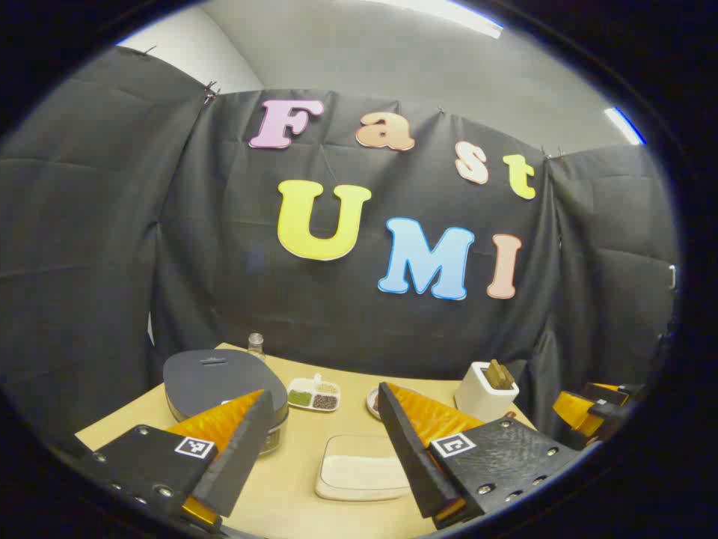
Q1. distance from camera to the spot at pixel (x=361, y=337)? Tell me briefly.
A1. Approximately 0.930 m.

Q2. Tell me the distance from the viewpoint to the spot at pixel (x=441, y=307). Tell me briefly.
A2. 0.967 m.

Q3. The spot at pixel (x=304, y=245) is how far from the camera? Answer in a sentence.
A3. The camera is 0.901 m from the spot at pixel (x=304, y=245).

